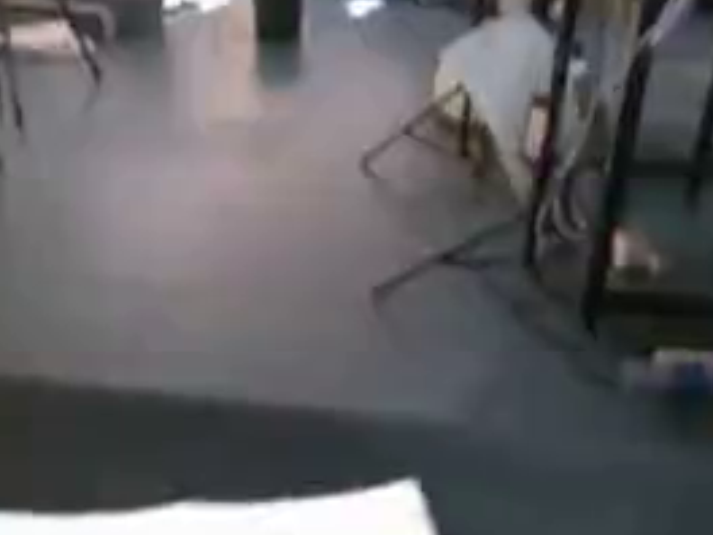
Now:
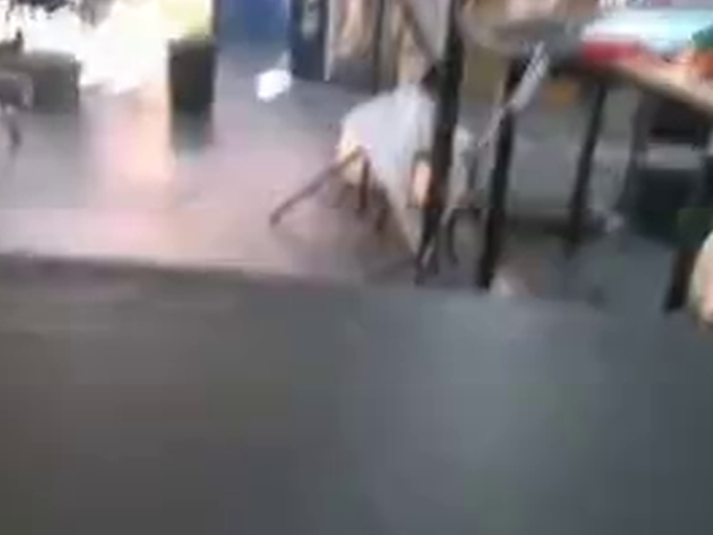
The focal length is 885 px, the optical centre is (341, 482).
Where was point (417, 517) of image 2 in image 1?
out of view
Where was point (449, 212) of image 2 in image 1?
[568, 166]
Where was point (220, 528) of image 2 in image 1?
out of view
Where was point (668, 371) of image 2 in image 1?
out of view
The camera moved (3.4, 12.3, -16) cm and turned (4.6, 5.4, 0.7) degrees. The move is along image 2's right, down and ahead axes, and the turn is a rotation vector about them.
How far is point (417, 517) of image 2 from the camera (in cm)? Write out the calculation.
Same point in image 1: out of view, so can't triangulate
Depth ~ 31.2 cm
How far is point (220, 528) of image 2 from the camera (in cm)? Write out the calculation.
Same point in image 1: out of view, so can't triangulate
Depth ~ 29.9 cm
